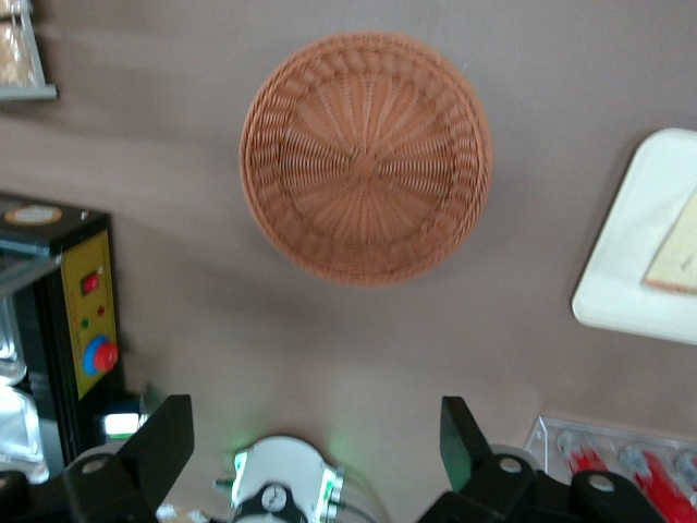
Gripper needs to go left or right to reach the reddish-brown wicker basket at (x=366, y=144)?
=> Right
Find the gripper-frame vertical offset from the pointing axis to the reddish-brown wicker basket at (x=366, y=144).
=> 0.14 m up
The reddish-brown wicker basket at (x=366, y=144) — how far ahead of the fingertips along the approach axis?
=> 0.39 m
